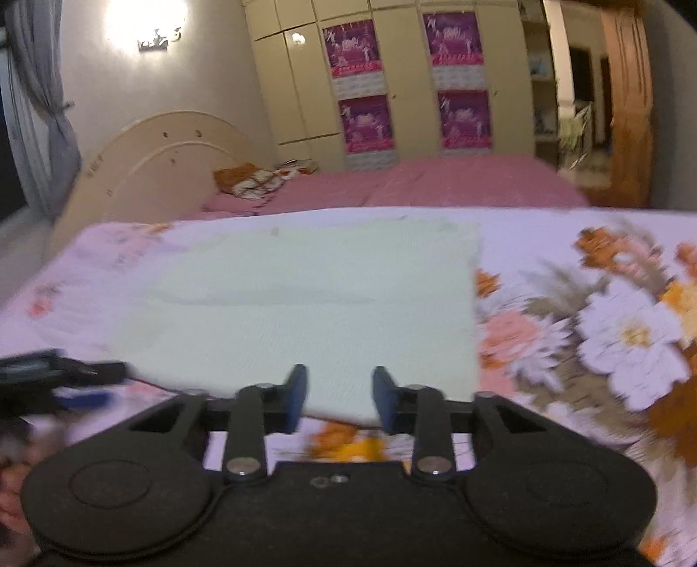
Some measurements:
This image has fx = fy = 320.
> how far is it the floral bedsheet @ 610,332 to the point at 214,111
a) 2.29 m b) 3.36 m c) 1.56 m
a)
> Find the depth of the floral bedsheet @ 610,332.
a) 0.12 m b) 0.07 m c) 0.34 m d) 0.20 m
d)
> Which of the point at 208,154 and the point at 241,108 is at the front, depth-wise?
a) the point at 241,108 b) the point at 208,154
b)
